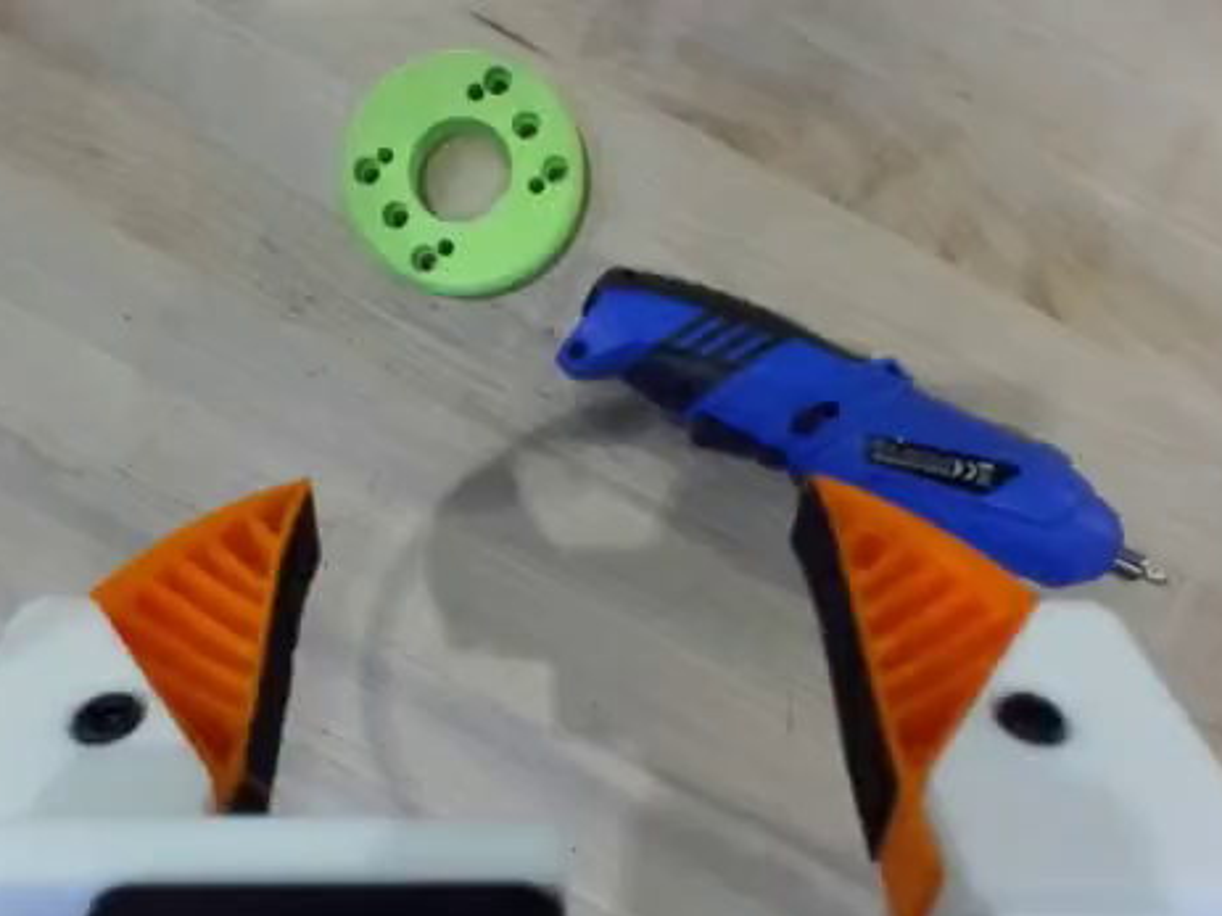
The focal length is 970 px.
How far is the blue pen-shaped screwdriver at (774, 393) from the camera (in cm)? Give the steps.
True size ≈ 19.7 cm
Edge pixels: (582, 315), (1122, 535)
Size in the image = √((1122 - 582)² + (535 - 315)²) = 583 px
Depth = focal length × true size / size in the image = 970 × 19.7 / 583 = 32.8 cm
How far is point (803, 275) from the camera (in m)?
0.365
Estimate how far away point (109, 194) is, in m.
0.378
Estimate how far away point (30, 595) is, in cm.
38.9
